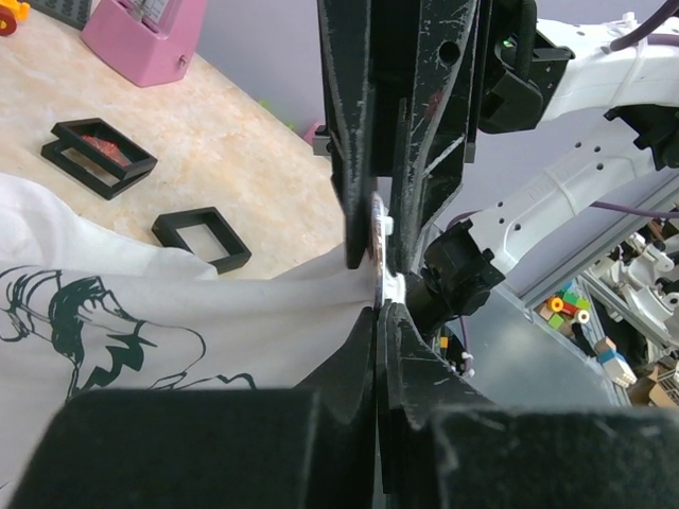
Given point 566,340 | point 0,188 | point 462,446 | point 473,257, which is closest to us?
point 462,446

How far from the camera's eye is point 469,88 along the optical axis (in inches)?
7.62

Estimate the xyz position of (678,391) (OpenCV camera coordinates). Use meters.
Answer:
(2.267, 0.921, 2.831)

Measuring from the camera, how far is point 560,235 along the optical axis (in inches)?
31.95

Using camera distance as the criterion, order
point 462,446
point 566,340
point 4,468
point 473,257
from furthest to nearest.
point 566,340
point 473,257
point 4,468
point 462,446

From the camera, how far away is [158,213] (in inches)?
18.72

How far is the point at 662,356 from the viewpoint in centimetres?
138.6

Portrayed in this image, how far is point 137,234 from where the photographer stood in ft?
1.46

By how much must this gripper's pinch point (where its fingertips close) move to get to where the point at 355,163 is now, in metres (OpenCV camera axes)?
(-0.009, -0.051, 0.014)

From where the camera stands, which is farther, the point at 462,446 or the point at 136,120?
the point at 136,120

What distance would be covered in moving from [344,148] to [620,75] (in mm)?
288

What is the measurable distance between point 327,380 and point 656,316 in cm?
157.2

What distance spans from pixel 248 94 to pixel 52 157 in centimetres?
45.7

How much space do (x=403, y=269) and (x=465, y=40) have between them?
0.09 meters

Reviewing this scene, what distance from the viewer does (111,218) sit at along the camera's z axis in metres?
0.44

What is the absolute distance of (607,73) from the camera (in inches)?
12.73

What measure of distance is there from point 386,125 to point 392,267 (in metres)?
0.07

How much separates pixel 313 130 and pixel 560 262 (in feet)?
1.71

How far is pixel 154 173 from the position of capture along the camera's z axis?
0.51 m

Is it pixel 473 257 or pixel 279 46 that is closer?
pixel 473 257

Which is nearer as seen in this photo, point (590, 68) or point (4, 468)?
point (4, 468)

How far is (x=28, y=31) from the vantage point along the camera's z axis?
0.55 metres

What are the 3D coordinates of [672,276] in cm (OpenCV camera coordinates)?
(100.9, 6.6, 128.8)

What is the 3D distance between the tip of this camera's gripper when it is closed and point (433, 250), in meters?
0.40

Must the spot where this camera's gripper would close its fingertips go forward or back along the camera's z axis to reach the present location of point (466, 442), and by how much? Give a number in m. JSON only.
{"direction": "back", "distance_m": 0.117}

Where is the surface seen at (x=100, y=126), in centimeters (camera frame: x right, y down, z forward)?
(-23.8, -12.8, 48.2)

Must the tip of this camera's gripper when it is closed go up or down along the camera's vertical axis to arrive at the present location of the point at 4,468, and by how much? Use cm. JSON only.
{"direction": "down", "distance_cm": 9.7}
